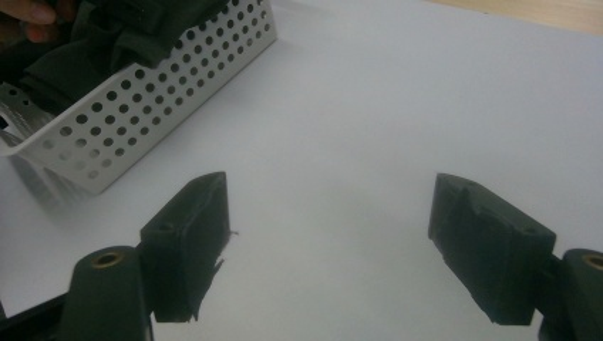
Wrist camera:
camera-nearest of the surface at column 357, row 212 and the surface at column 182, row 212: surface at column 182, row 212
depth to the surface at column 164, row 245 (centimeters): 6.6
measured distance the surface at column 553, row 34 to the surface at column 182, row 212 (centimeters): 37.5
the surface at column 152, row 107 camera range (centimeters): 29.3
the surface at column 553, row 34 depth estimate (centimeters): 29.3
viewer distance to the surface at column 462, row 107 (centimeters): 26.8
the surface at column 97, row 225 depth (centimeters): 27.5
